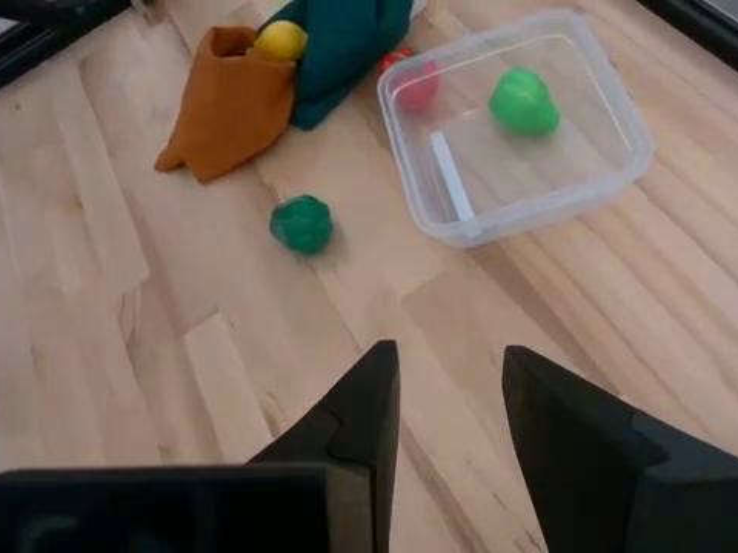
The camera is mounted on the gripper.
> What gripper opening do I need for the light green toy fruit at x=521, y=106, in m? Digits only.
0.061
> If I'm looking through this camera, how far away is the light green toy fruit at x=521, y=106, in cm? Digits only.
40.4
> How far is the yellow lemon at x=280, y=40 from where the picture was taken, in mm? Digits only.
512
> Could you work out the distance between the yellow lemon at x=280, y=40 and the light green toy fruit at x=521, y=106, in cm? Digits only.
26.8
